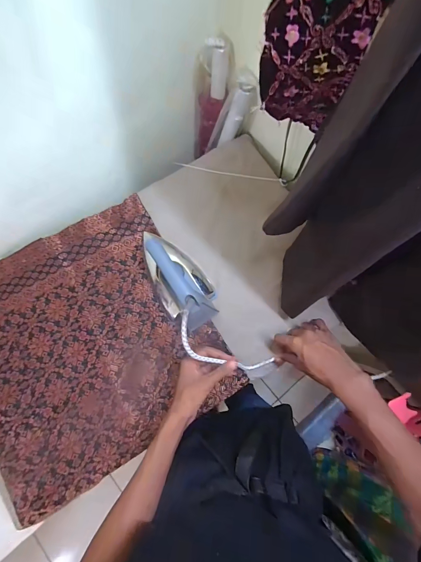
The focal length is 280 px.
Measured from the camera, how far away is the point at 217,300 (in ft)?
1.962

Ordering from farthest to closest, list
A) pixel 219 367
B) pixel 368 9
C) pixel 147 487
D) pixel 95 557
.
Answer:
pixel 219 367
pixel 147 487
pixel 95 557
pixel 368 9

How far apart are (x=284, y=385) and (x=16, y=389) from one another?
1154 millimetres

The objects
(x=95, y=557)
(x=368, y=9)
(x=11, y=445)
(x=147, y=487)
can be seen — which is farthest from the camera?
(x=11, y=445)

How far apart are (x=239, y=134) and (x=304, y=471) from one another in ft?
2.203

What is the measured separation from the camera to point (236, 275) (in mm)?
612

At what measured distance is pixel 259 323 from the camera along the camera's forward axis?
0.596m

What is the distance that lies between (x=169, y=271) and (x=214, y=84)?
408 mm

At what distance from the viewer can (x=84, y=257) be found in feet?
2.052

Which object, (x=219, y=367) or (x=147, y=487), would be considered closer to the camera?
(x=147, y=487)

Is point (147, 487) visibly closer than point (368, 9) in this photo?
No

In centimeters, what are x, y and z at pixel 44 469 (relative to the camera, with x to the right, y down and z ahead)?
(-30.9, 35.1, 52.9)

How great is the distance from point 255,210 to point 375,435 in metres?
0.451

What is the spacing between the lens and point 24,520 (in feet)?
1.696

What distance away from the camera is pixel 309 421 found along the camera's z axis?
0.943m

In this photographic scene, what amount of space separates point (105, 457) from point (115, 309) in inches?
10.95

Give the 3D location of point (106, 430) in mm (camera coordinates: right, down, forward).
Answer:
(-199, 285, 544)

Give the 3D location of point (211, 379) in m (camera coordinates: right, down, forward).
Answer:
(0.002, 0.169, 0.485)

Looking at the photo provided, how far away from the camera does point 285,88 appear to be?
33.8cm

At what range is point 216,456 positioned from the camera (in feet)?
1.441

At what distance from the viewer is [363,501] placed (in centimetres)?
55.5

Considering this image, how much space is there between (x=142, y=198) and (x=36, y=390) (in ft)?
1.498
